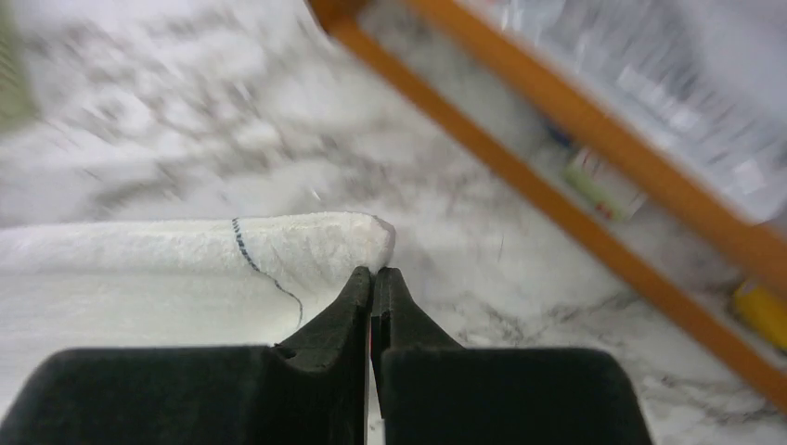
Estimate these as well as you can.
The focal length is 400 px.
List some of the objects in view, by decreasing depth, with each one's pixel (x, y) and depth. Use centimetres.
small green white box: [615, 197], 27.2 cm
clear plastic container: [687, 75], 17.1 cm
wooden rack: [760, 251], 16.1 cm

